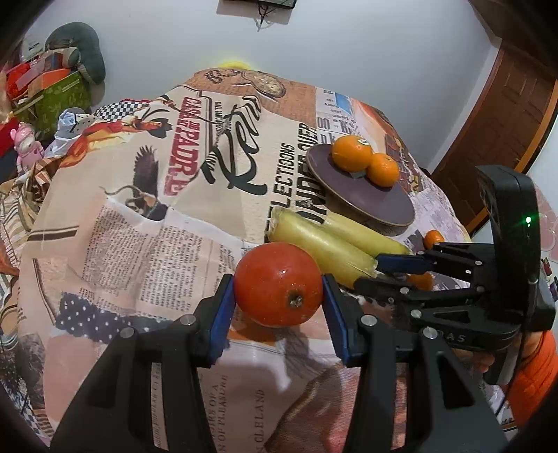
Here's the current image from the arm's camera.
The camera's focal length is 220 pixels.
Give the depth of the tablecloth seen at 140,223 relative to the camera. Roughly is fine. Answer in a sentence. I'd estimate 0.19m.
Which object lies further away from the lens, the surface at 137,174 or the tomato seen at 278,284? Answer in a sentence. The surface at 137,174 is the more distant one.
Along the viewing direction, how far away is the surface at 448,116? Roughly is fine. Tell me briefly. 1.40m.
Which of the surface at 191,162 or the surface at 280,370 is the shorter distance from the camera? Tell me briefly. Closer: the surface at 280,370
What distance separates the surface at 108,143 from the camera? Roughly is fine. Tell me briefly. Approximately 0.19m.
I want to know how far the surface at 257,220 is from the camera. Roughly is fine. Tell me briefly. About 0.22m.
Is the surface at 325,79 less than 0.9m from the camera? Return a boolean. false
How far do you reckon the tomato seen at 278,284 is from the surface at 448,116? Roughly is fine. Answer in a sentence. I'd say 2.36m.
